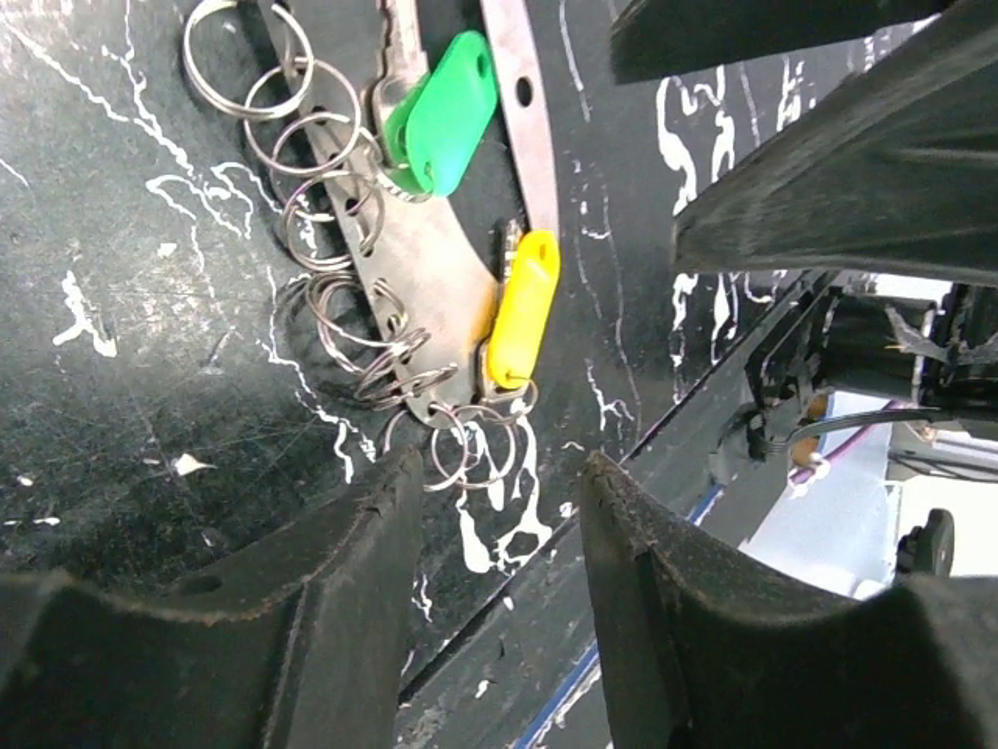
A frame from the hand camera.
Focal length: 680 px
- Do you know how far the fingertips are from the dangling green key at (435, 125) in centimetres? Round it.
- 8 cm
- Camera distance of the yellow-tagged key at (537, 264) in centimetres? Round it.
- 20 cm
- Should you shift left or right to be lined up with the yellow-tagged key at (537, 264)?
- right
